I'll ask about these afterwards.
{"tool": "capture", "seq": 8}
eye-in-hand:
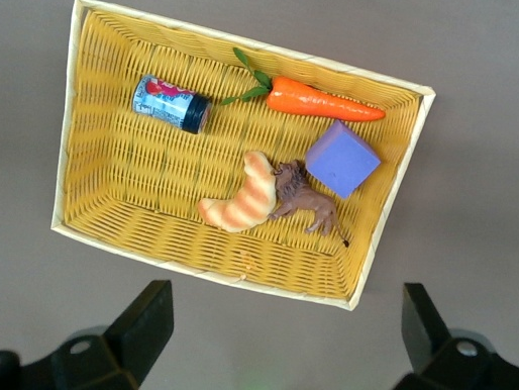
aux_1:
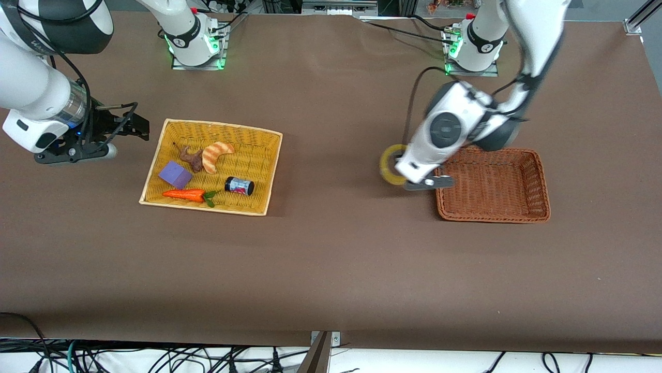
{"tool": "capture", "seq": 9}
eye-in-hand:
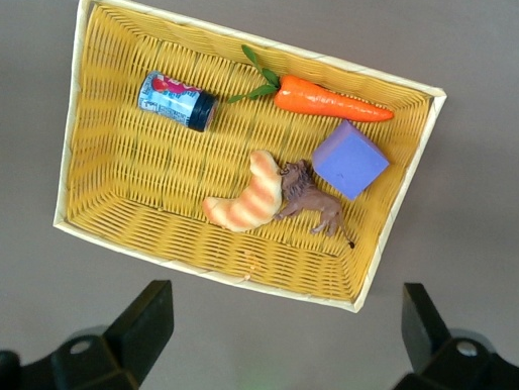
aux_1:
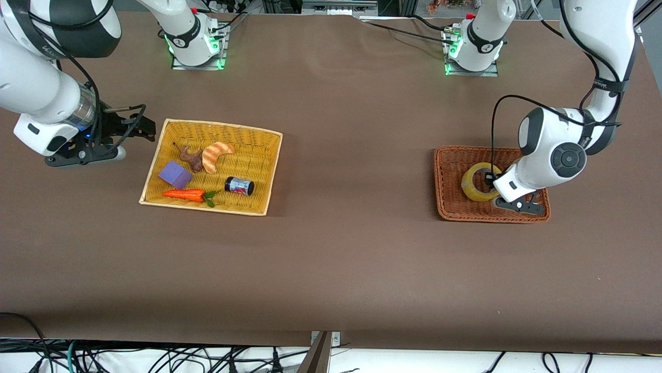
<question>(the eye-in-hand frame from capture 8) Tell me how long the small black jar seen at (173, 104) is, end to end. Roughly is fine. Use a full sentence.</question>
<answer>At full length, the small black jar seen at (173, 104) measures close to 8 cm.</answer>
